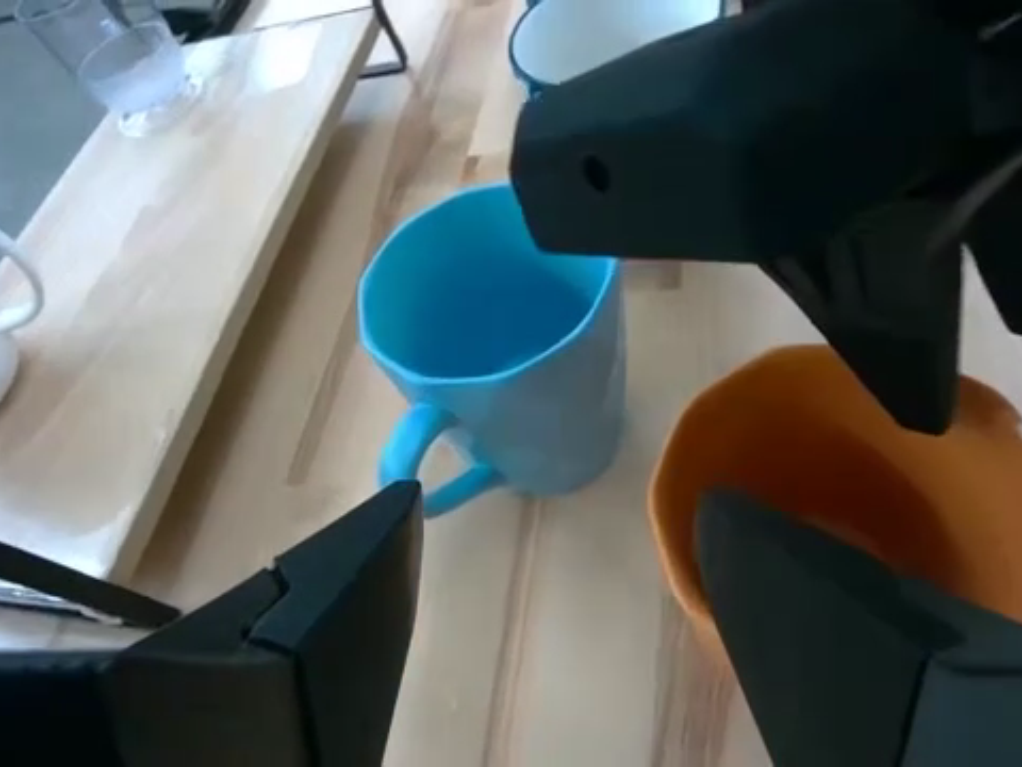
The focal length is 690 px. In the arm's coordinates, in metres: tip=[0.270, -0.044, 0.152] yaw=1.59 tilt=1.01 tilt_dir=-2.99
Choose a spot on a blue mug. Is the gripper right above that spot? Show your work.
Blue mug: pixel (573, 33)
Spot straight below the gripper: (627, 719)
Gap right in the picture ≈ 0.014 m, ignoring height (the point only appears left of the landing spot because of the viewpoint)
Gap up in the picture ≈ 0.248 m
Picture right, in the arm's axes = (cos(yaw), sin(yaw)) = (cos(1.59), sin(1.59)) = (-0.019, 1.000)
Picture up, in the arm's axes = (-sin(yaw), cos(yaw)) = (-1.000, -0.019)
Move = gap right × picture right + gap up × picture up = 0.014 × (-0.019, 1.000) + 0.248 × (-1.000, -0.019) = (-0.248, 0.009) m
Target = tip + move = (0.270, -0.044) + (-0.248, 0.009) = (0.022, -0.035) m
Length of the move = √((-0.248)² + 0.009²) = 0.248 m
Lined up (within 0.02 m)? 0.248 ≥ 0.02, so no
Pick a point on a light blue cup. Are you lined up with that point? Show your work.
Light blue cup: pixel (488, 316)
Spot straight below the gripper: (627, 719)
Gap right in the picture ≈ -0.037 m
Gap up in the picture ≈ 0.148 m
Picture right, in the arm's axes = (cos(yaw), sin(yaw)) = (cos(1.59), sin(1.59)) = (-0.019, 1.000)
Picture up, in the arm's axes = (-sin(yaw), cos(yaw)) = (-1.000, -0.019)
Move = gap right × picture right + gap up × picture up = -0.037 × (-0.019, 1.000) + 0.148 × (-1.000, -0.019) = (-0.147, -0.040) m
Target = tip + move = (0.270, -0.044) + (-0.147, -0.040) = (0.123, -0.084) m
Length of the move = √((-0.147)² + (-0.040)²) = 0.152 m
Lined up (within 0.02 m)? 0.152 ≥ 0.02, so no
